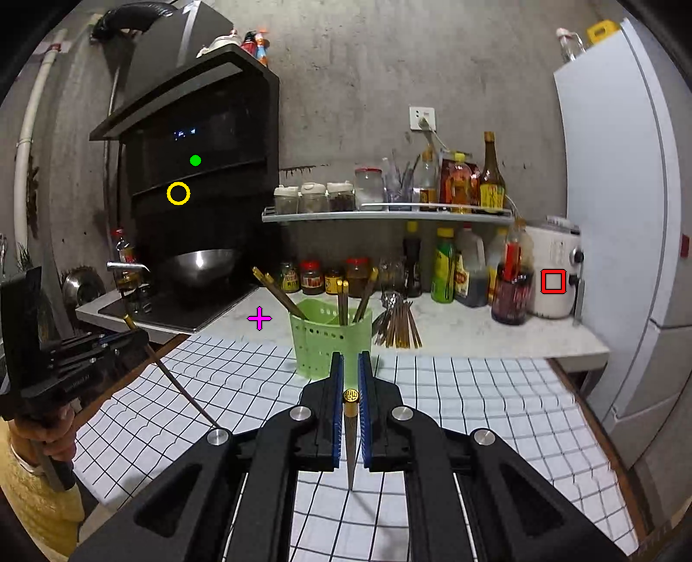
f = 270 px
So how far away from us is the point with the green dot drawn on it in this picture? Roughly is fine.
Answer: Maybe 85 cm.
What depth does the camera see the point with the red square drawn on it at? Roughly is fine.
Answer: The point with the red square drawn on it sits about 61 cm away.
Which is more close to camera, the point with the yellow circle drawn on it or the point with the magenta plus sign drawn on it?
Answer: The point with the magenta plus sign drawn on it, it seems.
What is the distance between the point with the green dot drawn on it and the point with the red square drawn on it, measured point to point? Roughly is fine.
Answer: About 135 cm apart.
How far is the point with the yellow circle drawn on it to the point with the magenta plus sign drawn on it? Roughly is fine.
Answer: Just about 72 cm.
